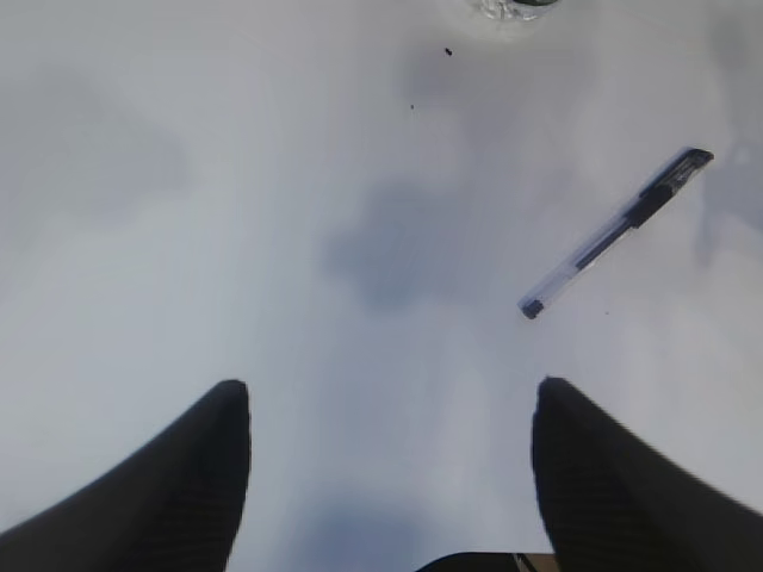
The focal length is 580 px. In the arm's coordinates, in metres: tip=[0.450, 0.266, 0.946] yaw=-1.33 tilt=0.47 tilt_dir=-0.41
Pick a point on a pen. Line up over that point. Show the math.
Pen: pixel (693, 160)
Spot straight below the gripper: (282, 331)
Offset right in the picture ≈ 0.238 m
Offset up in the picture ≈ 0.096 m
Picture right, in the arm's axes = (cos(yaw), sin(yaw)) = (cos(-1.33), sin(-1.33)) = (0.238, -0.971)
Picture up, in the arm's axes = (-sin(yaw), cos(yaw)) = (0.971, 0.238)
Move = offset right × picture right + offset up × picture up = 0.238 × (0.238, -0.971) + 0.096 × (0.971, 0.238) = (0.150, -0.208) m
New position = tip + move = (0.450, 0.266) + (0.150, -0.208) = (0.600, 0.058) m
Distance to move = √(0.150² + (-0.208)²) = 0.256 m
Lined up before the move (within 0.02 m)? 0.256 ≥ 0.02, so no
